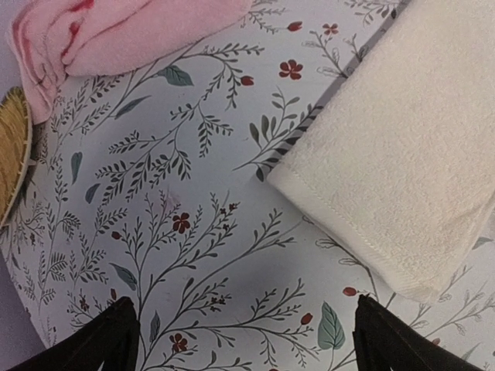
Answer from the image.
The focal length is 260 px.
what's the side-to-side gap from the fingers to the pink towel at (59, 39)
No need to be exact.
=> Left 7 in.
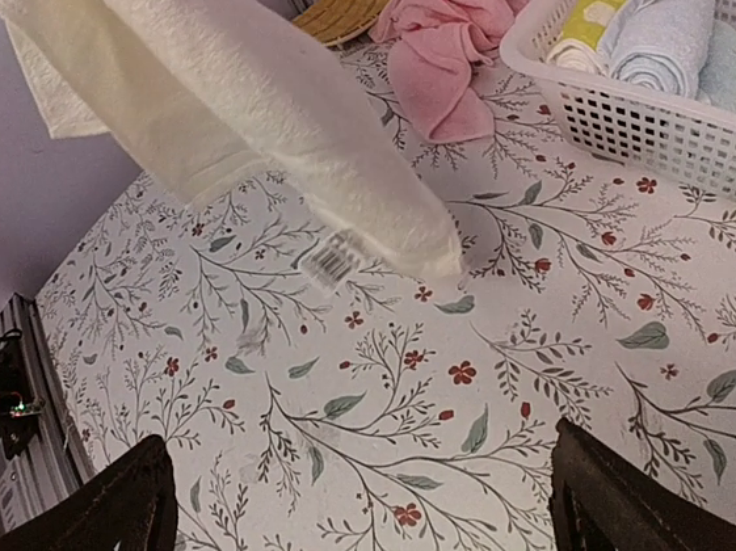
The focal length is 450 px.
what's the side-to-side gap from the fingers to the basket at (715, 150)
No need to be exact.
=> Right 9 in.
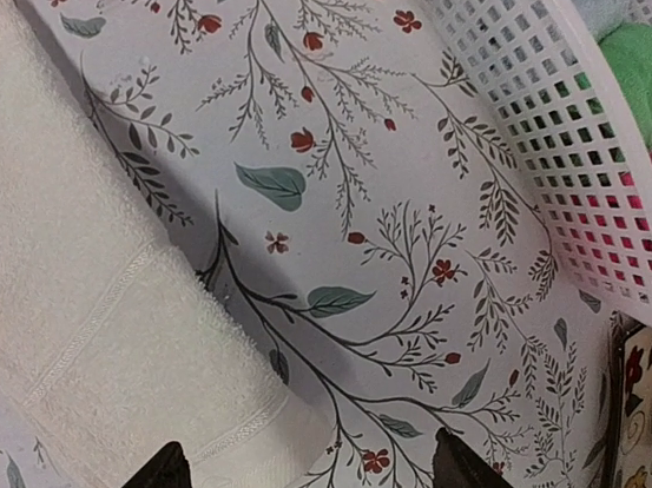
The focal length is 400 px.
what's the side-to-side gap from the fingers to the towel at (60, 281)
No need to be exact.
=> Left 4 in.
